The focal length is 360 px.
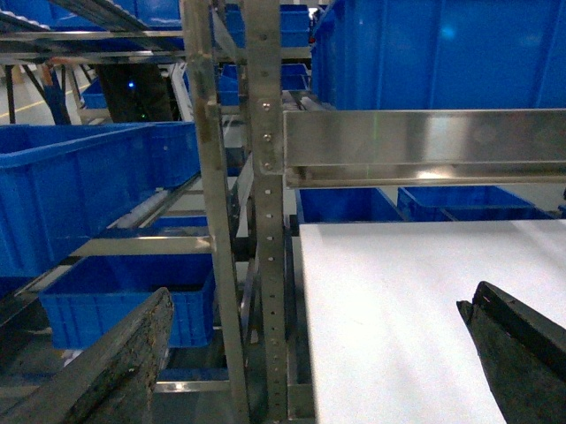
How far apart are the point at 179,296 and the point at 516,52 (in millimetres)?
800

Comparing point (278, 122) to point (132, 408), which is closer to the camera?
point (132, 408)

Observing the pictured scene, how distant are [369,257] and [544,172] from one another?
27.4 centimetres

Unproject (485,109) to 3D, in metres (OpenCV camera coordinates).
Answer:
(0.246, -0.144, 0.454)

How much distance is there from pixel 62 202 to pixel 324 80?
49.1 cm

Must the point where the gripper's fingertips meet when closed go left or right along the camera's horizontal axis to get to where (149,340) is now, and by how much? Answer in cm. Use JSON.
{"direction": "left", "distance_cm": 4.2}

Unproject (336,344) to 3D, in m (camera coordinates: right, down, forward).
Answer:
(0.045, 0.123, 0.362)

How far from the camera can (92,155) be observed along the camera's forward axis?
60.9 cm

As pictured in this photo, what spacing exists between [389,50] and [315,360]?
1.192 ft

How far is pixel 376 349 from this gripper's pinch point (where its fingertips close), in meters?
0.287

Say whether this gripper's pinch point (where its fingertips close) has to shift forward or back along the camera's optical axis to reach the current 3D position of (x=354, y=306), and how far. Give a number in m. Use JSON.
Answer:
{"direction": "forward", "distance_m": 0.308}

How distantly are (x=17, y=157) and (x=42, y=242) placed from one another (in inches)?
4.86

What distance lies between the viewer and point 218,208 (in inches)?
24.39

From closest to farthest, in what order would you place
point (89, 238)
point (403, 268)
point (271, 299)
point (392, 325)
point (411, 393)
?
point (411, 393)
point (392, 325)
point (403, 268)
point (89, 238)
point (271, 299)

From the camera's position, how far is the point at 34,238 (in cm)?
48.3

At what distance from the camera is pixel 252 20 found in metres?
0.495

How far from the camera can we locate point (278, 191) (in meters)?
0.627

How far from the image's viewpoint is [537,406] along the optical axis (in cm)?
7.9

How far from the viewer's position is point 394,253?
50.3 centimetres

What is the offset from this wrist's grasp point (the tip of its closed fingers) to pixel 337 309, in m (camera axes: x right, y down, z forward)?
(0.043, 0.075, 0.305)

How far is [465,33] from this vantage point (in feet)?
1.408

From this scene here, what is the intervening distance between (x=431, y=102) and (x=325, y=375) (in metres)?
0.349

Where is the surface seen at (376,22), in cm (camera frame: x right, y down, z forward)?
(9.8, -23.2, 41.4)

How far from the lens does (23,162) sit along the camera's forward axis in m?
0.448

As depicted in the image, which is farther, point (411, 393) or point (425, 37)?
point (425, 37)

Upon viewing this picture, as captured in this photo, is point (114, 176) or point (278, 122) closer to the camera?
point (278, 122)

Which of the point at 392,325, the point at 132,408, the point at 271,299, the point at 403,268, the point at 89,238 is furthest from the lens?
the point at 271,299
